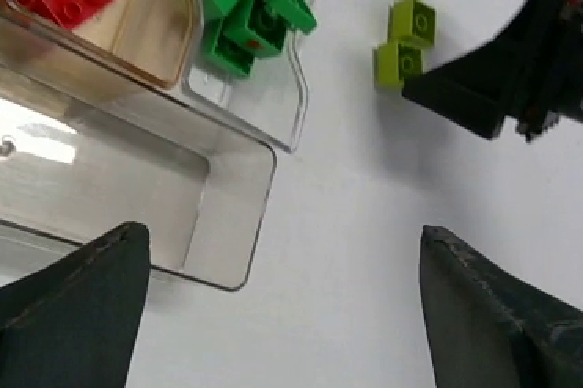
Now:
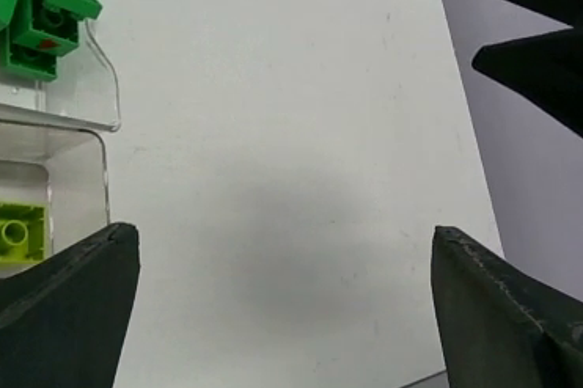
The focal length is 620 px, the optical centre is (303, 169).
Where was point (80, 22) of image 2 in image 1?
[289, 33]
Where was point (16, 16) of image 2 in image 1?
[235, 10]
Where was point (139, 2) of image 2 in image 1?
[340, 27]
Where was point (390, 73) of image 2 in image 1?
[551, 166]
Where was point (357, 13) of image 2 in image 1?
hidden
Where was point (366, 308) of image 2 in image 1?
out of view
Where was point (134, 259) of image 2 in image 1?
on the gripper
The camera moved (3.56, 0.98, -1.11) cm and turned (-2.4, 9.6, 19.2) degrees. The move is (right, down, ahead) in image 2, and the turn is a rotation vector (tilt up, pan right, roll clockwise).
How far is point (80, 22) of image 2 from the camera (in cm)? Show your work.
In image 1: (289, 33)
Lens distortion: small
Corrected for the turn = (289, 33) rotated by (2.4, -9.6, -19.2) degrees = (135, 33)
Parallax in x = 135 - 80 = 55 px
Pixels from centre = 135 - 303 = -168 px
Depth = (focal length * move right - pixels from centre * move ahead) / parallax = (620 * 3.56 - (-168) * (-1.11)) / 55 = (2207.2 - 186.48) / 55 = 2020.72 / 55 = 36.7 cm
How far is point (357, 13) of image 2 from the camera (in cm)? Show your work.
In image 1: hidden, so can't triangulate
Estimated depth ~ 68.8 cm
